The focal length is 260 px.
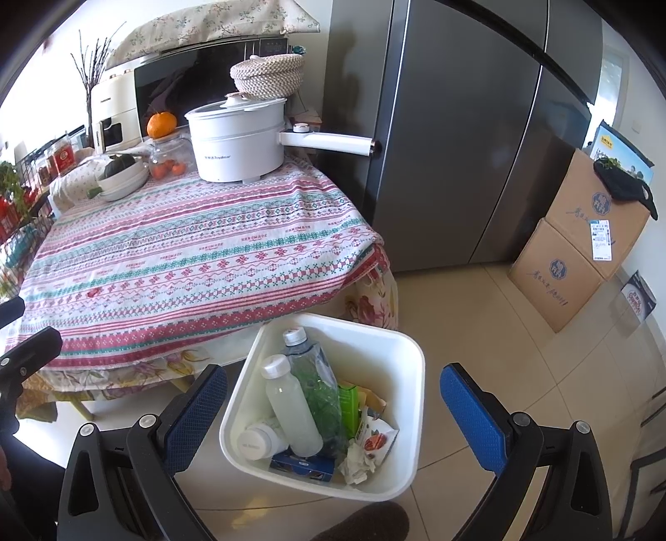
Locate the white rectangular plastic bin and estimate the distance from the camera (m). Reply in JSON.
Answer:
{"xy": [412, 400], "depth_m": 0.293}

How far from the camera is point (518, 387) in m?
0.554

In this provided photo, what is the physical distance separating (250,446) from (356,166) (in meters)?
0.639

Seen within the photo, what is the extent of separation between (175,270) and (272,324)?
17.0 cm

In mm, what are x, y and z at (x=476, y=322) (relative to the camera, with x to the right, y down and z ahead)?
(433, 93, 694)

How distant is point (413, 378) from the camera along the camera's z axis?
0.314 m

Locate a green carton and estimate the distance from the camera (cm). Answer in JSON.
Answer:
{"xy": [348, 405], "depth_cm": 36.6}

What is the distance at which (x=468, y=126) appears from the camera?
42.9 cm

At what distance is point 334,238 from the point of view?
37.0 cm

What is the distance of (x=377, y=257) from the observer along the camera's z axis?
37.9 cm

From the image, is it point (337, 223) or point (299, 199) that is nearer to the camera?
point (337, 223)

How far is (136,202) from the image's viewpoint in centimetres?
46.2

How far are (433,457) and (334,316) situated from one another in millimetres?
384

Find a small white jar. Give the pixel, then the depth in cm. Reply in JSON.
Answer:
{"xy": [259, 440], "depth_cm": 24.8}

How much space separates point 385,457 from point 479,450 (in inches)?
11.88

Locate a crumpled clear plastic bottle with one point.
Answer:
(316, 383)

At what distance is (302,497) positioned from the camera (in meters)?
0.381

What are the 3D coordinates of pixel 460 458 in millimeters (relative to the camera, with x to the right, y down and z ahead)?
(284, 377, 440)

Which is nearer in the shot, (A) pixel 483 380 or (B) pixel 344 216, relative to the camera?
(B) pixel 344 216

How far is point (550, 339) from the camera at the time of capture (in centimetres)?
66.8

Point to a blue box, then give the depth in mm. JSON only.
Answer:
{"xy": [301, 464], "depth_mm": 293}

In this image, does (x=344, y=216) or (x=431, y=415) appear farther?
(x=431, y=415)

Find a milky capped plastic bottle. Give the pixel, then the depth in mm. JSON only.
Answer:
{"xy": [291, 403], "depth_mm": 318}
